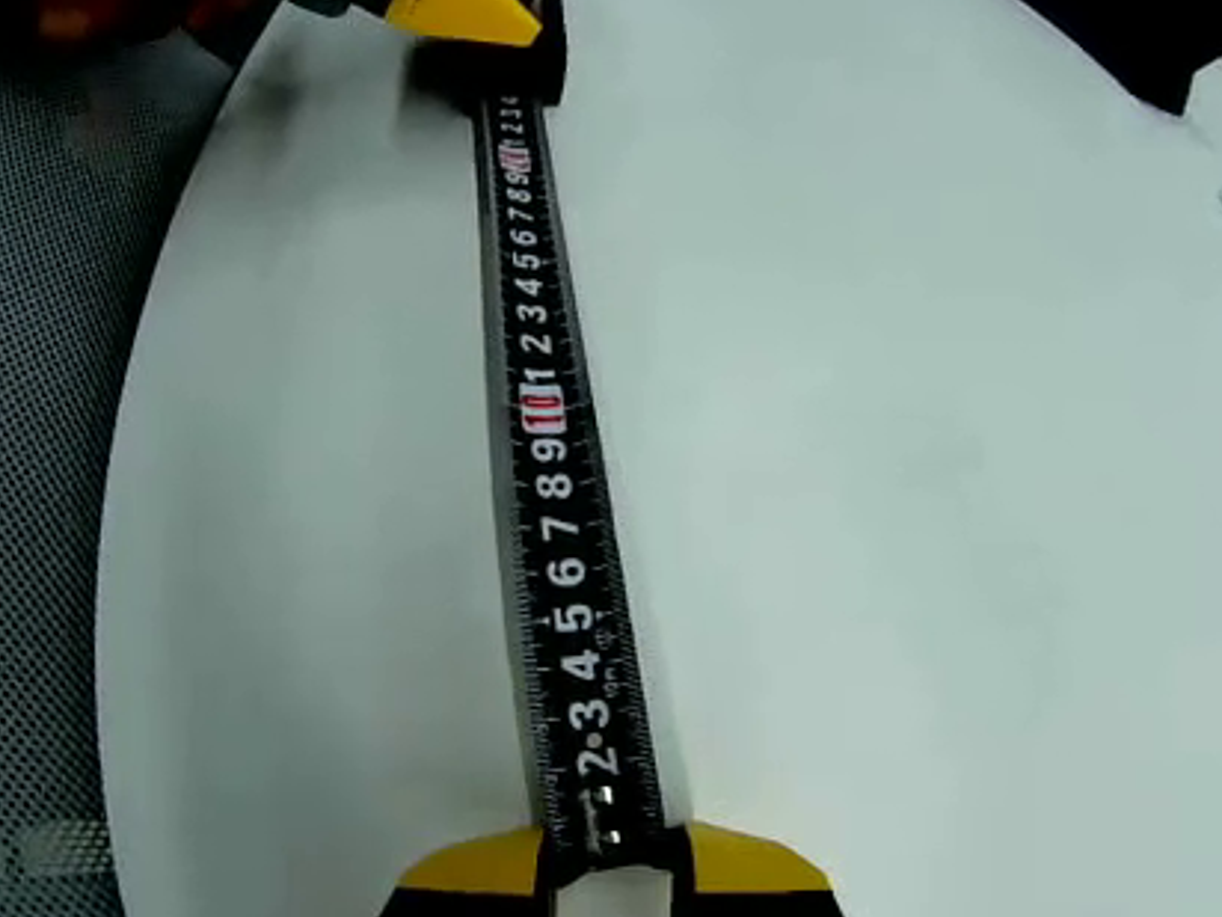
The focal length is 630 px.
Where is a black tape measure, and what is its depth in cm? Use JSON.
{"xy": [579, 669], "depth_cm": 11.7}
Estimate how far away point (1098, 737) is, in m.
0.13
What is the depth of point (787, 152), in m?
0.18
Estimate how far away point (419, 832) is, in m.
0.12
